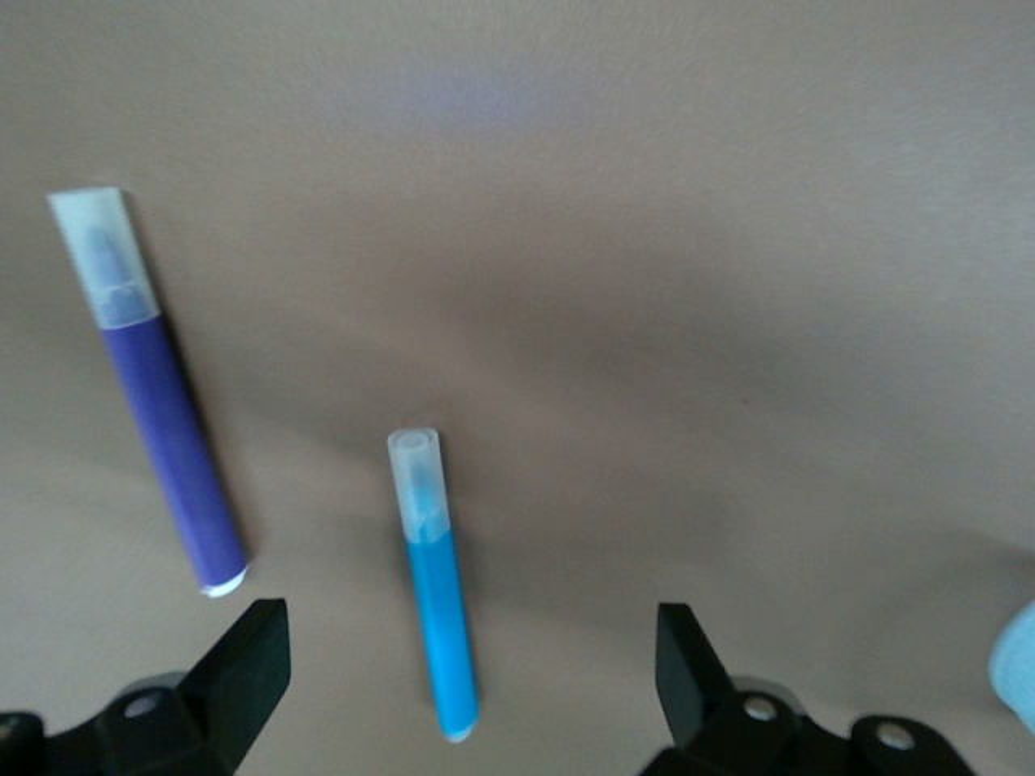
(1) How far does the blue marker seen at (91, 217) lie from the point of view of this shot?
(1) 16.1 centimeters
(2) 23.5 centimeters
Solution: 1
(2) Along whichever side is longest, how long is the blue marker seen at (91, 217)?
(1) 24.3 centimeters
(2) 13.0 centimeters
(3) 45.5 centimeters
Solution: 2
